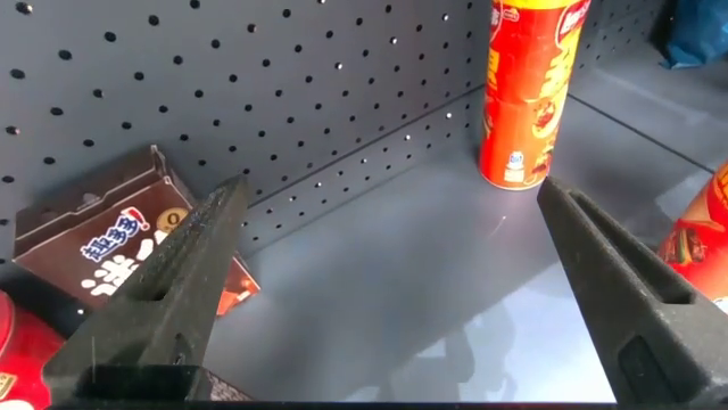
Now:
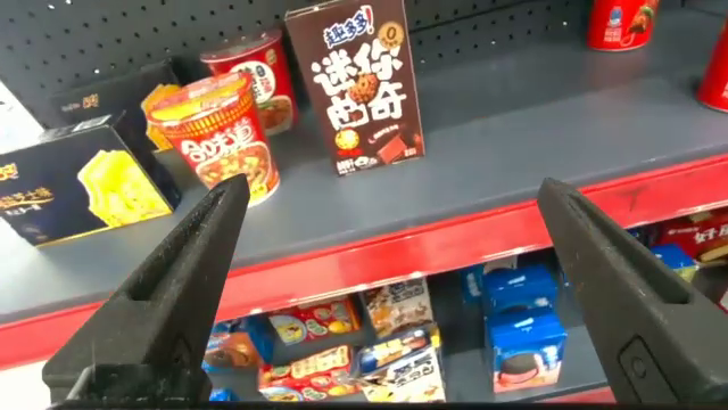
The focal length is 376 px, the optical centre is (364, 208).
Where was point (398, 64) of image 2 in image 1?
out of view
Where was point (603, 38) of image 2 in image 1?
[503, 178]
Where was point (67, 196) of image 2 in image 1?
out of view
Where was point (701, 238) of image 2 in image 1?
hidden
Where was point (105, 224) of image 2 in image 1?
out of view
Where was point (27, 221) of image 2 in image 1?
out of view
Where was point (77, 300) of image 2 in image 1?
out of view
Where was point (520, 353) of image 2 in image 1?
out of view
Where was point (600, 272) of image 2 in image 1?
on the gripper
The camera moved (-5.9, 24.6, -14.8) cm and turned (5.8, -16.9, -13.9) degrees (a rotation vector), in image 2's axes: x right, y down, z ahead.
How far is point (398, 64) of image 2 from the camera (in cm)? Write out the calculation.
Same point in image 1: out of view, so can't triangulate
Depth ≈ 30.3 cm
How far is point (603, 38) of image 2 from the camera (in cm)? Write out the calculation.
Same point in image 1: (503, 178)
Lens distortion: small
Corrected for the turn = (503, 178) rotated by (-5.8, 16.9, 13.9) degrees = (648, 270)
Shift in y = 270 − 38 = 232 px
Pixels from centre = 270 − 208 = 62 px
Depth = (focal length × move down − pixels from centre × move ahead) / shift = (376 × 24.6 − 62 × (-14.8)) / 232 = (9249.6 − (-917.6)) / 232 = 10167.2 / 232 = 43.8 cm
